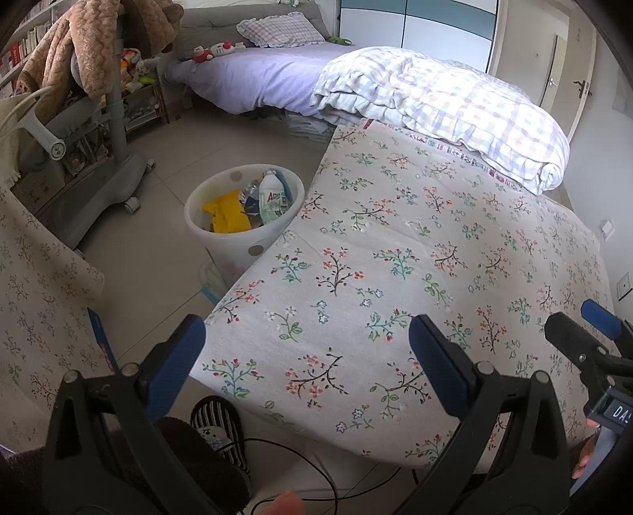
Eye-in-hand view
(1) I'd like the distance from the camera to the spot at pixel [337, 148]. Tell me briefly.
Solution: I'd say 44 centimeters.
(2) I'd like the distance from the camera to the spot at pixel [233, 92]. Tell me briefly.
Solution: I'd say 93 centimeters.
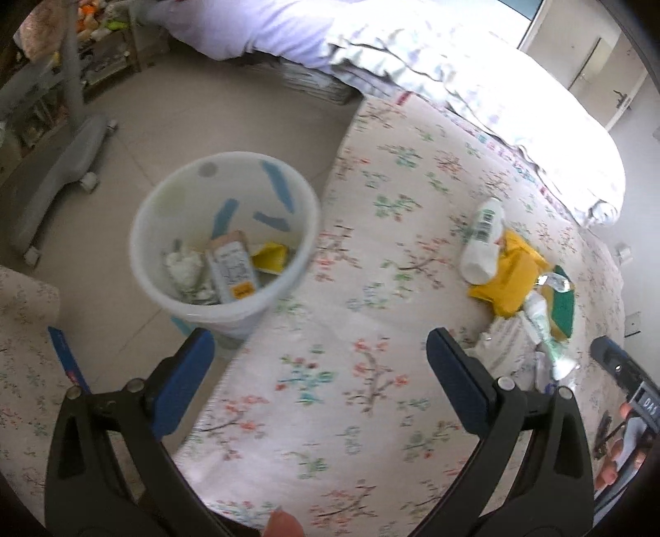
(3) I'd like the distance from the camera to the spot at pixel [463, 93]. Tell me briefly.
Solution: I'd say 30 centimeters.
(4) I'd like the distance from the camera to the spot at pixel [449, 85]. Tell me briefly.
Solution: I'd say 31 centimeters.
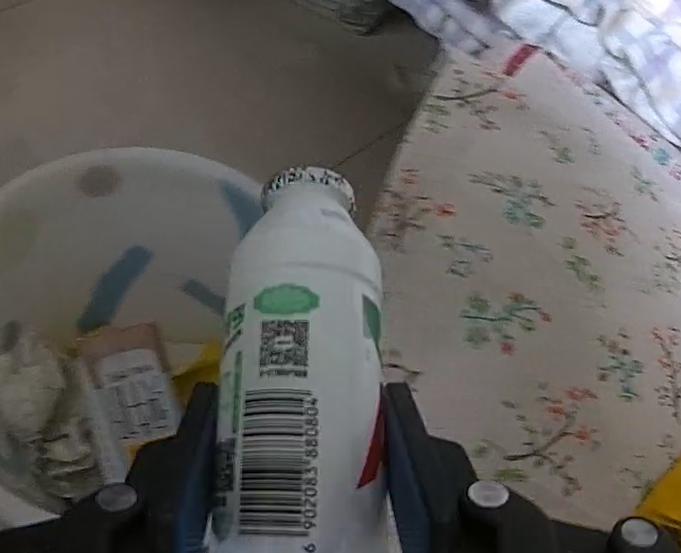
(5) I'd like the distance from the camera to the spot at pixel [463, 537]. Tell me briefly.
Solution: I'd say 7 centimeters.
(6) I'd like the distance from the camera to the spot at pixel [231, 515]. Tell me briefly.
Solution: I'd say 9 centimeters.
